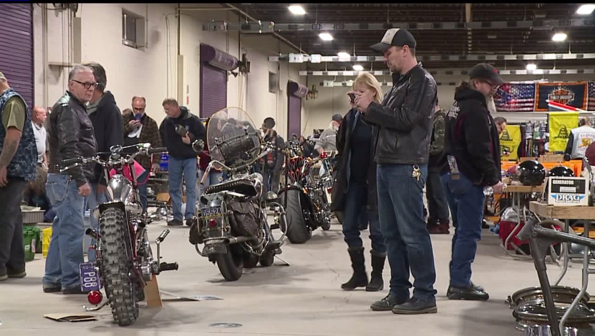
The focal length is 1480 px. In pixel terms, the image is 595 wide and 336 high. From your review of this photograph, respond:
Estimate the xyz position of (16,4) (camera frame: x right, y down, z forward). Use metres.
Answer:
(-3.41, -1.98, 18.02)

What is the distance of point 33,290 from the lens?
34.2ft

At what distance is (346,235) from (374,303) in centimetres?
142

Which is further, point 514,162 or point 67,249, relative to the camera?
point 514,162

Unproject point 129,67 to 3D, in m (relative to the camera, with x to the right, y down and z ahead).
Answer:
(-2.78, -1.67, 24.58)

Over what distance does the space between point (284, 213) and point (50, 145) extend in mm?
3150

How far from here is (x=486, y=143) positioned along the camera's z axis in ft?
30.8

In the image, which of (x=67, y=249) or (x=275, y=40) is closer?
(x=67, y=249)

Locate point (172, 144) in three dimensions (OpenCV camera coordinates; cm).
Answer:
(-159, -30, 1894)

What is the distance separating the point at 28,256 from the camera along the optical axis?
1316 centimetres

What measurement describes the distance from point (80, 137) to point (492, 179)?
2.77 metres

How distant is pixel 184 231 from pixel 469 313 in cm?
964

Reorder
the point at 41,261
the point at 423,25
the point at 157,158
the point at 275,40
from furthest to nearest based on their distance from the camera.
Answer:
the point at 275,40
the point at 423,25
the point at 157,158
the point at 41,261

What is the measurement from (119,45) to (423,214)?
15725 mm

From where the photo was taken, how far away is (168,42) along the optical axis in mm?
28156

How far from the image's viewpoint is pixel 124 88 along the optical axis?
947 inches

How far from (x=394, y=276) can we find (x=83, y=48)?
1267 cm

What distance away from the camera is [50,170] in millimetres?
10055

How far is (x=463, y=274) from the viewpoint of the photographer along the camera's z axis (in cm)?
972

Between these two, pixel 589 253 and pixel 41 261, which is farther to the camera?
pixel 41 261

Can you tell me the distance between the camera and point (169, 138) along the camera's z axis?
18.9 meters

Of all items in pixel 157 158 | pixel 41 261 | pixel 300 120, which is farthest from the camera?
pixel 300 120

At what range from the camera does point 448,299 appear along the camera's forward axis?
9719 millimetres
